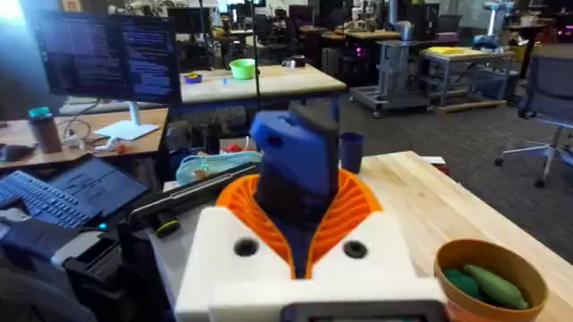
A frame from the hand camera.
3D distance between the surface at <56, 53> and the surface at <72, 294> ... 1.39 m
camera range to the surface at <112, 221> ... 0.84 m
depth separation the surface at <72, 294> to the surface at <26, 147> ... 0.97 m
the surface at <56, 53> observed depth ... 1.41 m
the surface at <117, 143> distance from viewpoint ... 1.47 m
